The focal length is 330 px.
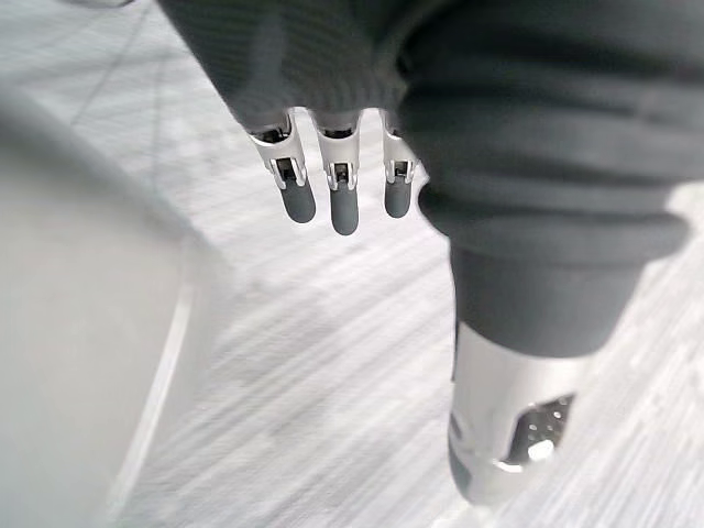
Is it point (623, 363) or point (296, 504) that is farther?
point (623, 363)

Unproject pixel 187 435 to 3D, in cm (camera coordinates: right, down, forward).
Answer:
(-24.2, 22.4, 45.5)

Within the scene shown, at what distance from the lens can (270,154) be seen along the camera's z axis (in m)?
0.135

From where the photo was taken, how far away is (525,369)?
0.061 meters

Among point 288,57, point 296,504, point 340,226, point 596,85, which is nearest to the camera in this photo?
point 596,85

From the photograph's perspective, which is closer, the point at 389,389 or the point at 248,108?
the point at 248,108

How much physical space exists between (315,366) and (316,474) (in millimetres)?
173

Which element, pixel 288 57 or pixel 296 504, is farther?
pixel 296 504

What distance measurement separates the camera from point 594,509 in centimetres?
92.7

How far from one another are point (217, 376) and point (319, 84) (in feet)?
1.607

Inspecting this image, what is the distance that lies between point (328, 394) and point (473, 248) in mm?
551

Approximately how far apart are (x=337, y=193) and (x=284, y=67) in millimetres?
78

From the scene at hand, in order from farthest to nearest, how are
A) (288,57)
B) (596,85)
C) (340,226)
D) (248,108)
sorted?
(340,226) > (248,108) > (288,57) > (596,85)

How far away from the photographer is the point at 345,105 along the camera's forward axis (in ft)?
0.277

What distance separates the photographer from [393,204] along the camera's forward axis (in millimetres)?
153

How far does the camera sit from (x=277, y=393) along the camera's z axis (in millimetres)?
519

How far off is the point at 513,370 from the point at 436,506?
0.749m

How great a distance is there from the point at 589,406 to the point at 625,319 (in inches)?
12.83

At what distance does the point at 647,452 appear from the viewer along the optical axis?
3.606ft

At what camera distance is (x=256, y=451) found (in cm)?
49.8

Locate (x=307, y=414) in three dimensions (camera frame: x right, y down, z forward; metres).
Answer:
(-0.090, 0.231, 0.539)

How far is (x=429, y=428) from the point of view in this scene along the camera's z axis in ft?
2.157

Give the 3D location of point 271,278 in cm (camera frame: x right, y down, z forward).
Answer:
(-14.6, 0.9, 52.7)
